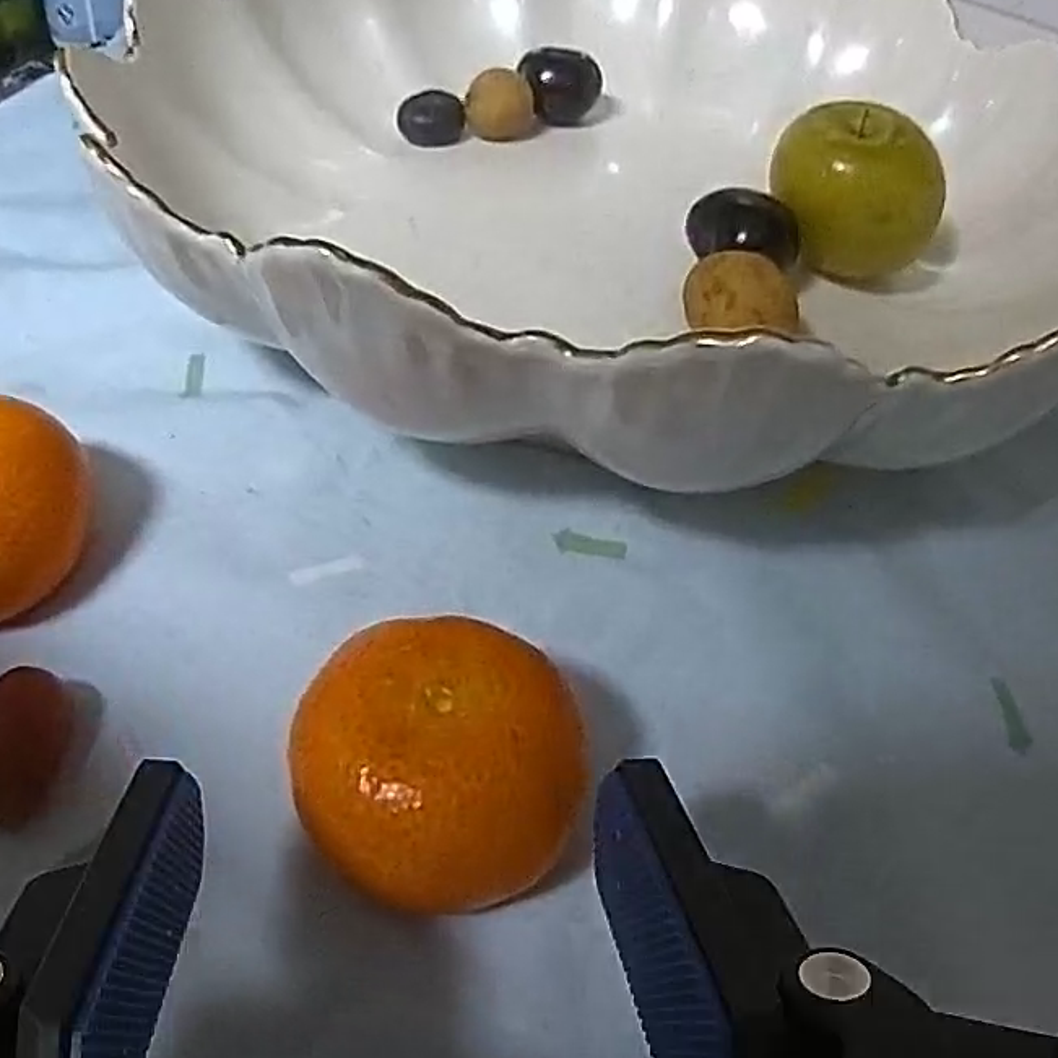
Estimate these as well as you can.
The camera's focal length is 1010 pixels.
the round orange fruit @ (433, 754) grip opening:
0.04 metres
